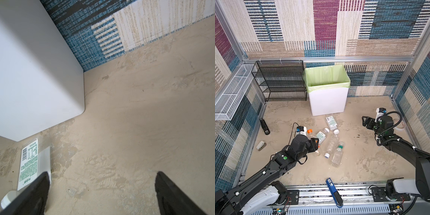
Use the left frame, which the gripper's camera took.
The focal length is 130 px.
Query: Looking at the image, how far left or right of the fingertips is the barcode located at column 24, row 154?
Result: 18.6 cm to the left.
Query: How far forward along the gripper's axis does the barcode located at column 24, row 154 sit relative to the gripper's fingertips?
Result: 16.7 cm.
